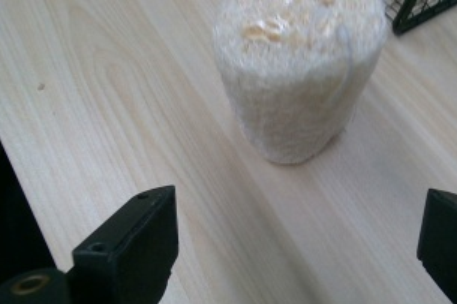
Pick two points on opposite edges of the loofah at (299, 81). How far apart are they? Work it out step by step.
Actual size ≈ 5.1 cm
Edge pixels: (224, 81), (366, 81)
Size in pixels = 366 - 224 = 142 px
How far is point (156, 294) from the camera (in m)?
0.08
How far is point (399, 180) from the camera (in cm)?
17.6
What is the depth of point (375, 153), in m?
0.18
